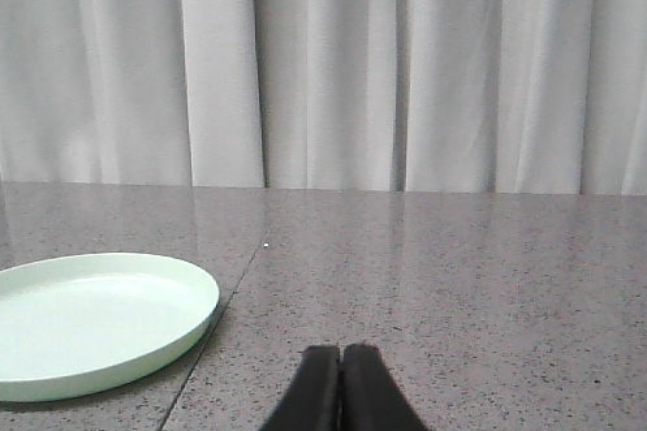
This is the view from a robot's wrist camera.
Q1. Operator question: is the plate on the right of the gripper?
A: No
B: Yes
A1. A

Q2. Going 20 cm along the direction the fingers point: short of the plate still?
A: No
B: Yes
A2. B

